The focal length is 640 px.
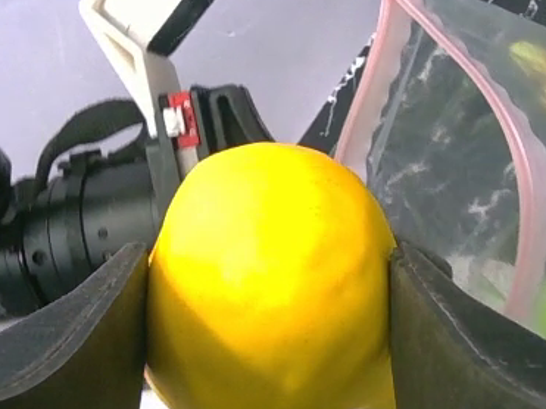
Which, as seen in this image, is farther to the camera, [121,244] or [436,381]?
[121,244]

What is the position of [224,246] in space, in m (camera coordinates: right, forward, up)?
(-0.009, 0.125, -0.008)

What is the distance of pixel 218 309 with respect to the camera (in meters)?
0.123

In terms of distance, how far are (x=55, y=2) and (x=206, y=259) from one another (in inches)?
20.74

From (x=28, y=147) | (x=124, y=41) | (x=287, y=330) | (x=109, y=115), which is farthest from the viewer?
(x=28, y=147)

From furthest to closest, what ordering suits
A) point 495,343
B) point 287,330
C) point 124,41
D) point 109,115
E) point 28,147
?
1. point 28,147
2. point 109,115
3. point 124,41
4. point 287,330
5. point 495,343

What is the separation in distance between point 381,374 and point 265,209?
43 millimetres

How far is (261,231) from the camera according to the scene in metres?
0.125

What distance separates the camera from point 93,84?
63.8 cm

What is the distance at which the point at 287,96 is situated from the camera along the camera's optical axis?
2.437 feet

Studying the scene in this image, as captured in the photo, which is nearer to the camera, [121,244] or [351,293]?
[351,293]

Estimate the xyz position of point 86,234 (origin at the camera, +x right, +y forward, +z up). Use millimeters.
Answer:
(-69, 238, -11)

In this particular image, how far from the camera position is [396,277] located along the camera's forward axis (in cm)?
12.8

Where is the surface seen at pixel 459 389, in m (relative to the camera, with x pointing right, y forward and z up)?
(0.025, 0.087, -0.025)

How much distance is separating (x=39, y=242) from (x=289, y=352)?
0.484 feet

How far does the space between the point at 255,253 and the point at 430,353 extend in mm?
38

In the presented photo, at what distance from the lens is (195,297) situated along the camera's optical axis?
12.5 centimetres

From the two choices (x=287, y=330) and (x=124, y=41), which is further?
(x=124, y=41)

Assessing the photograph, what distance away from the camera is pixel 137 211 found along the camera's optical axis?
236mm

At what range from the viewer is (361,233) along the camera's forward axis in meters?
0.130

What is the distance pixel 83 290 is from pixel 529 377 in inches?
2.85

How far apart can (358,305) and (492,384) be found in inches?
2.11

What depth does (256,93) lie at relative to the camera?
72.3 centimetres
